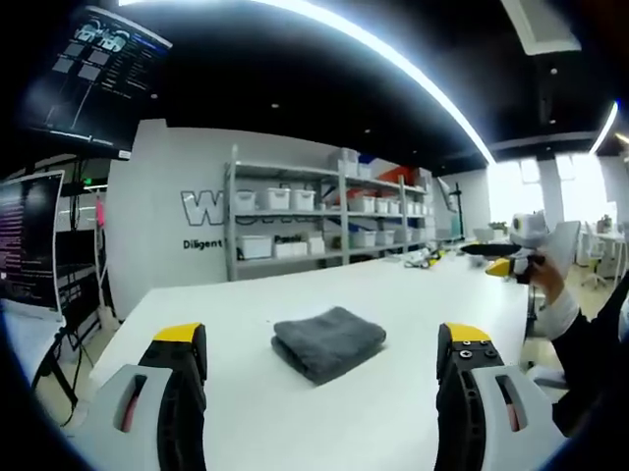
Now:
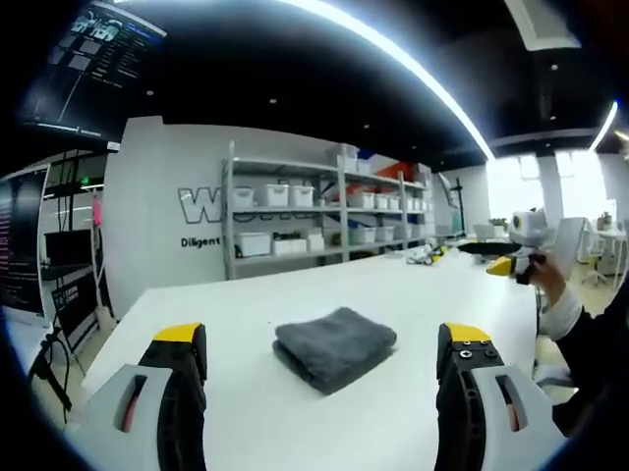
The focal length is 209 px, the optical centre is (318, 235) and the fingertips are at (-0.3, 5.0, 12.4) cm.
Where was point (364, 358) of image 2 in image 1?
[354, 353]
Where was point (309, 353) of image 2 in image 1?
[303, 347]
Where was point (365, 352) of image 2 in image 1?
[355, 348]
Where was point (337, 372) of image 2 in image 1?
[328, 364]
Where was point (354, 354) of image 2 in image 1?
[345, 349]
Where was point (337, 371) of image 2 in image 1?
[329, 363]
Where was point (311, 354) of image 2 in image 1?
[305, 348]
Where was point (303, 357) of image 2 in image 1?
[297, 350]
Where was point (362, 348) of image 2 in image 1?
[353, 344]
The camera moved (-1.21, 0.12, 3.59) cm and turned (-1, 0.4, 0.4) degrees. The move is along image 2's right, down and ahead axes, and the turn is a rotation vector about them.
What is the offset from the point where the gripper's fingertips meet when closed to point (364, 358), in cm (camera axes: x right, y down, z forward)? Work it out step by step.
Match in image 1: (354, 353)
Lens distortion: too large to triangulate
Depth ≈ 30.6 cm
Right of the camera ≈ 7.8 cm
Down from the camera ≈ 21.2 cm
Offset = (right, down, depth) - fingertips = (7.8, 21.2, 30.6) - (-0.3, 5.0, 12.4) = (8.1, 16.2, 18.2) cm
If I closed now, would that point be between the fingertips? no
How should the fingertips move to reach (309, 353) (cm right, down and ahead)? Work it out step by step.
Match in image 1: (303, 347)
Lens distortion: too large to triangulate
Depth ≈ 30.8 cm
Right of the camera ≈ -1.6 cm
Down from the camera ≈ 19.8 cm
Offset = (right, down, depth) - fingertips = (-1.6, 19.8, 30.8) - (-0.3, 5.0, 12.4) = (-1.3, 14.8, 18.4) cm
If I closed now, would that point be between the fingertips? no
